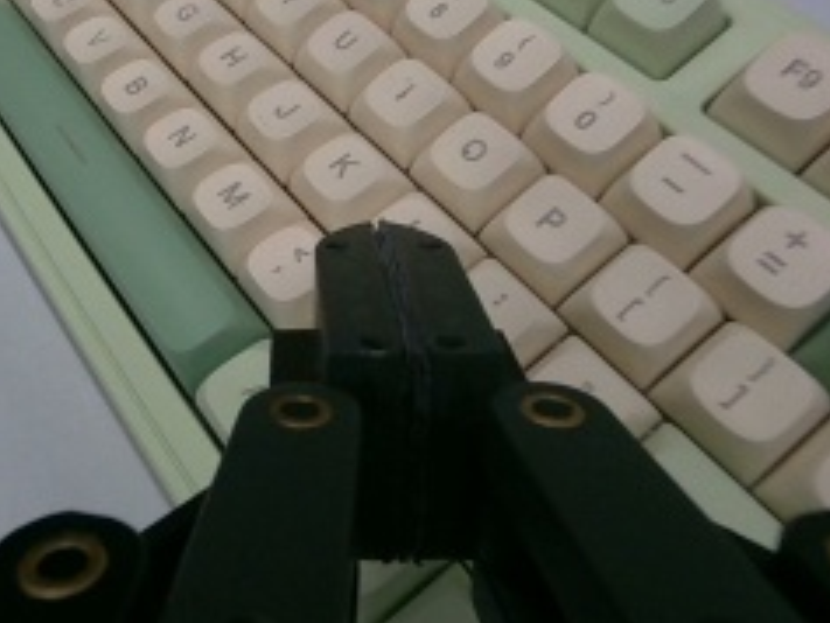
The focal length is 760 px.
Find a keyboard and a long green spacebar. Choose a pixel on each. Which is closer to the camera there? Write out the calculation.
Keyboard: pixel (267, 33), depth ≈ 16.4 cm
Long green spacebar: pixel (194, 316), depth ≈ 13.2 cm
Comparison: 13.2 < 16.4
Closer to the camera: long green spacebar
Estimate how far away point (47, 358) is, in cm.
16.4
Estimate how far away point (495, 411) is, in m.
0.07
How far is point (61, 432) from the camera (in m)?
0.15
